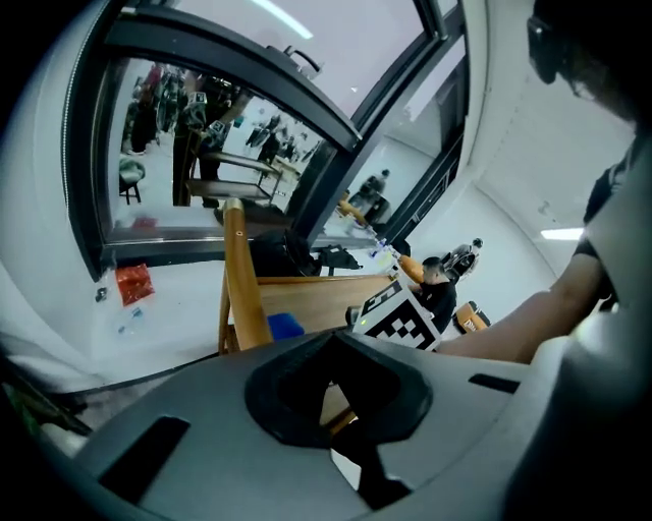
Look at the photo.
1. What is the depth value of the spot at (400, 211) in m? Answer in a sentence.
The spot at (400, 211) sits about 2.014 m away.
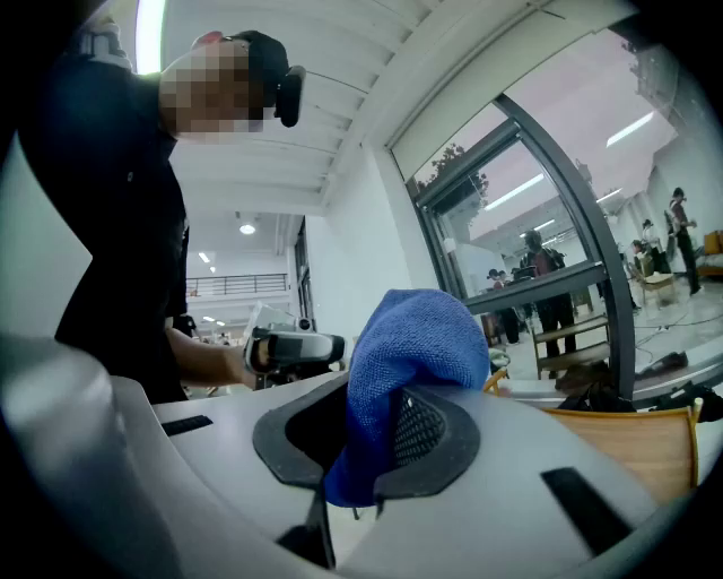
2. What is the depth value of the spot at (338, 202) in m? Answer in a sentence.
The spot at (338, 202) sits about 1.832 m away.
